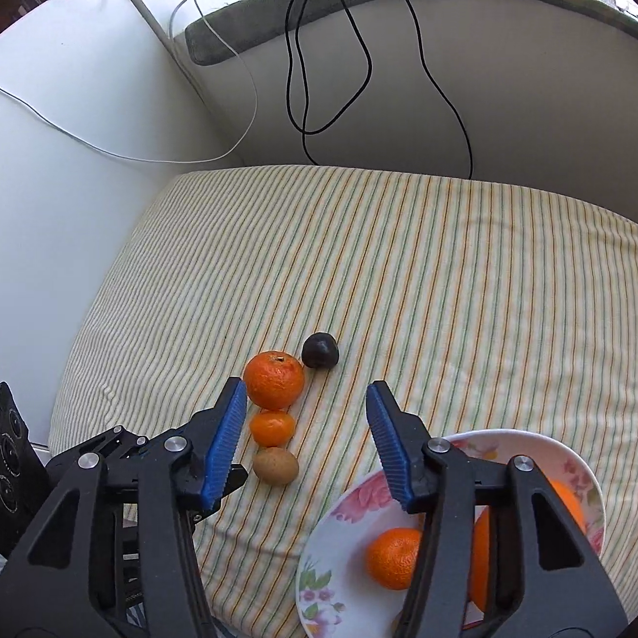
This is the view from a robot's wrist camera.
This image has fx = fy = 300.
Width across the dark plum, please.
=> Roughly 0.024 meters.
From where this photo was taken, how far away is the dark plum?
=> Roughly 0.191 meters.
For this photo, is the floral plate or the small mandarin closer to the camera?
=> The floral plate.
depth of the brown kiwi
=> Roughly 0.163 meters.
